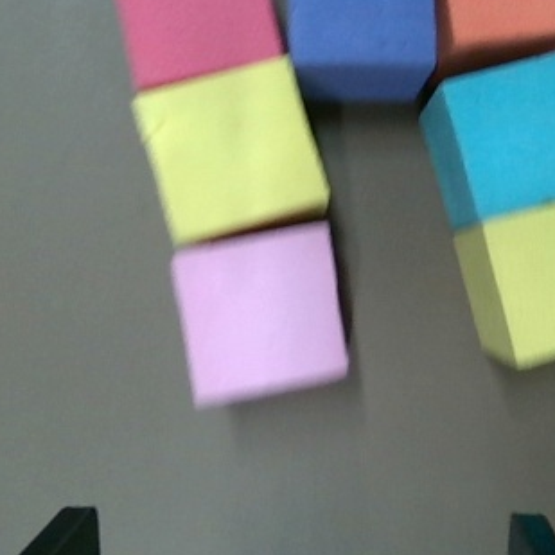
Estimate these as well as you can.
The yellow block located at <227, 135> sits 11 in from the camera.
